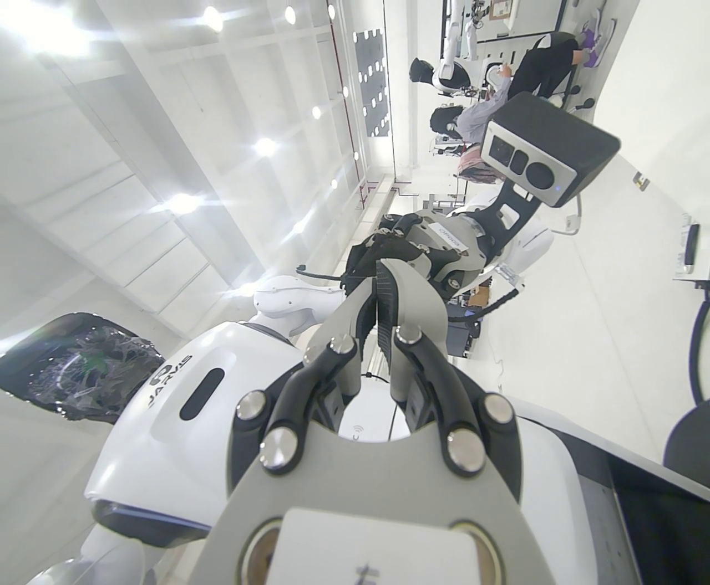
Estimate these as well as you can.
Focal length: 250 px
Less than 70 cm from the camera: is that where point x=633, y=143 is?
Yes

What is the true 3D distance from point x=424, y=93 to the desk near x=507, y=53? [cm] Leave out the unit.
311.8

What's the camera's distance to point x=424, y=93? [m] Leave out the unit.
5.359

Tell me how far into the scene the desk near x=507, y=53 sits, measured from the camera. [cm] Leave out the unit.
267.5

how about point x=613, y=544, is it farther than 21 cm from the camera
Yes

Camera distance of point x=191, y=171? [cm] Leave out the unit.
336.6

